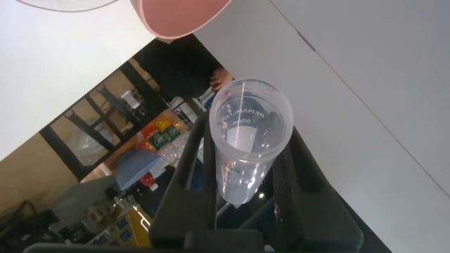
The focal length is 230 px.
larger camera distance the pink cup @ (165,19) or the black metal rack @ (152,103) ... the black metal rack
